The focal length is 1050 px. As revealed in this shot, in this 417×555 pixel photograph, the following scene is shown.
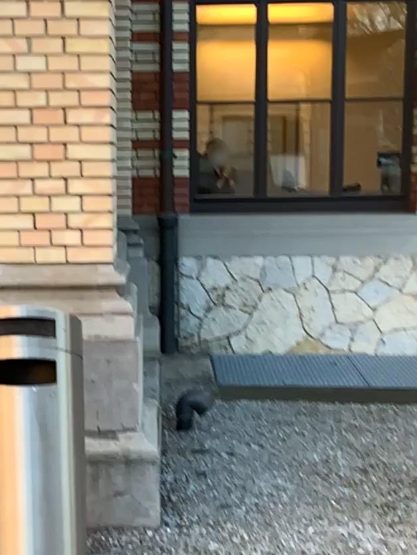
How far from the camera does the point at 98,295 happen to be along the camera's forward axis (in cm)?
430

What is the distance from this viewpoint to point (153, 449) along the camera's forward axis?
175 inches

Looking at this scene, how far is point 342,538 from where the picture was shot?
432 cm

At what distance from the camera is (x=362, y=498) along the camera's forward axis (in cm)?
476

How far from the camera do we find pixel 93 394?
4269mm

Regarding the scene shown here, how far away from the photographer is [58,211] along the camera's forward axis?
4309mm

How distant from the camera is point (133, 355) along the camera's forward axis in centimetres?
432
